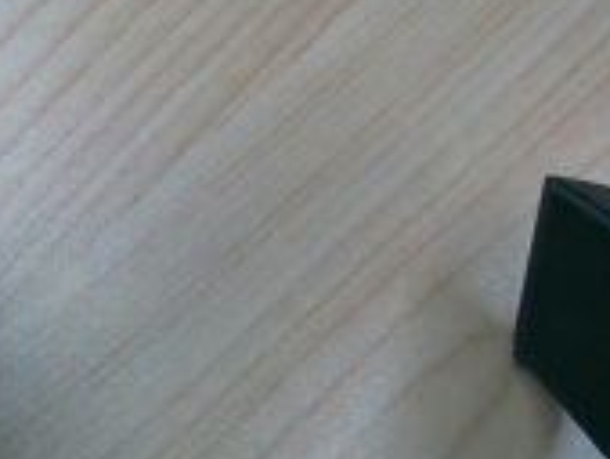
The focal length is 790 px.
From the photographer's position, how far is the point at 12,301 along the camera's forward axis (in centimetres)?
9.9

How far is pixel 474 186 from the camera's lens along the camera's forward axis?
0.391 ft

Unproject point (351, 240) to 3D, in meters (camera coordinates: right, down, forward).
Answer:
(0.006, 0.001, 0.112)

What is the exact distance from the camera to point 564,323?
0.091 metres

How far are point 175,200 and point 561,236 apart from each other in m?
0.049

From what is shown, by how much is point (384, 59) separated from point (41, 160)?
55 millimetres

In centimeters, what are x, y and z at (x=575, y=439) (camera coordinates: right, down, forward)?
(3.3, 2.6, 10.6)

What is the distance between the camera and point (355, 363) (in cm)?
10.5

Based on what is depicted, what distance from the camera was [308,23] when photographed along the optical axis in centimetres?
12.7

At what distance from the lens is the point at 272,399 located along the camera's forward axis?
0.101 m

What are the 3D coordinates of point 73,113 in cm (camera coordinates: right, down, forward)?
(-3.4, -1.7, 11.3)

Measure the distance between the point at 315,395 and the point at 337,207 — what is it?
0.027 m

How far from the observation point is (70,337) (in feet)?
0.324

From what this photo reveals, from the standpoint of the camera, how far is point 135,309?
0.335 feet

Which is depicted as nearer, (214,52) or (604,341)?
(604,341)

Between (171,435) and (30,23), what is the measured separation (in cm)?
6.8

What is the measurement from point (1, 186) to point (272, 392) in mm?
47

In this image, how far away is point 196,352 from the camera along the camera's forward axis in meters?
0.101

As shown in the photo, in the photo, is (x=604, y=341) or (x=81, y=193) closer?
(x=604, y=341)

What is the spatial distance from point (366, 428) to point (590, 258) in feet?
0.111
